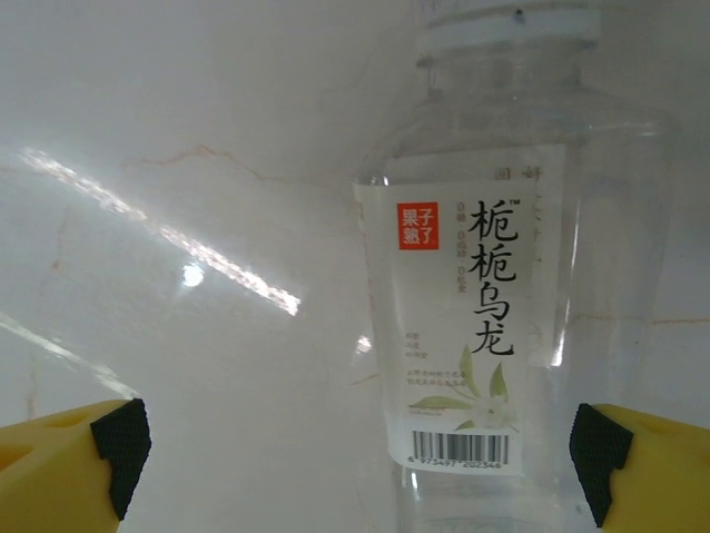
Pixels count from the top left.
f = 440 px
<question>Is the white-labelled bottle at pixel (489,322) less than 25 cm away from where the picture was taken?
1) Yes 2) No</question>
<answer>1)</answer>
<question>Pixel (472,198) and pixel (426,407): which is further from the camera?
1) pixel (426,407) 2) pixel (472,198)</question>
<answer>1)</answer>
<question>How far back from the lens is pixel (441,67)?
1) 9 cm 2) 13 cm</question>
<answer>2)</answer>
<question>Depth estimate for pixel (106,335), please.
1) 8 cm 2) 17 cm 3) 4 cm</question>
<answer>2)</answer>
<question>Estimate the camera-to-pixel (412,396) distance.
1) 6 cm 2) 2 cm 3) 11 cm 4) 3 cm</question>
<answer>3)</answer>
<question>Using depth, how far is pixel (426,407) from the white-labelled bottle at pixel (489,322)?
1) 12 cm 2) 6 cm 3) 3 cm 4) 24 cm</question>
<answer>3)</answer>
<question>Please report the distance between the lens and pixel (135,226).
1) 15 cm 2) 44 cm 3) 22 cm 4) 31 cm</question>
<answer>1)</answer>
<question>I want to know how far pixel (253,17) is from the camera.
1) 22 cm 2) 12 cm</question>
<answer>2)</answer>
